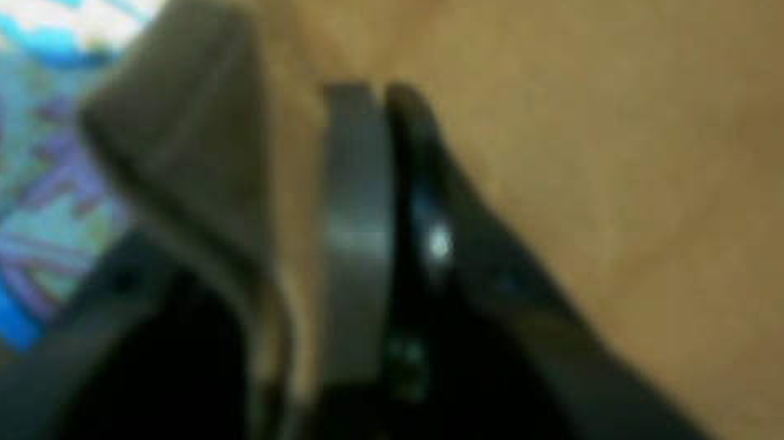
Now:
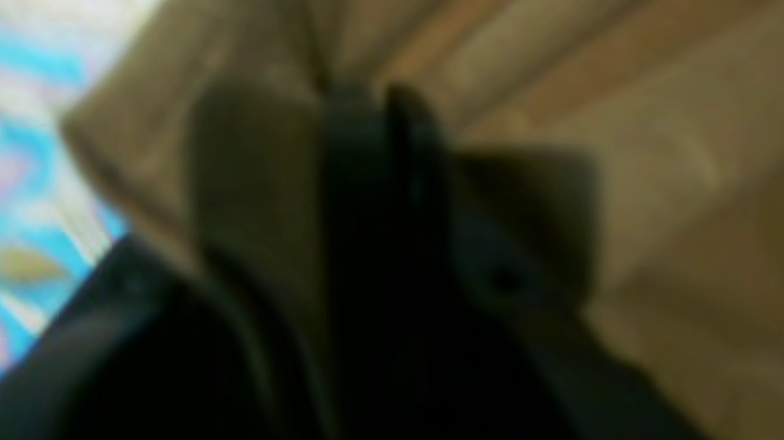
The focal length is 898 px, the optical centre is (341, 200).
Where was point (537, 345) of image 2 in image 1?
on the gripper
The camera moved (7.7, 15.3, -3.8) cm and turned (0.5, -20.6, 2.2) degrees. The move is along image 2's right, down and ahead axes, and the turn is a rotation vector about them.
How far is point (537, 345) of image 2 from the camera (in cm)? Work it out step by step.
Match in image 1: it moves with the camera, so can't triangulate
Estimated depth: about 8.2 cm
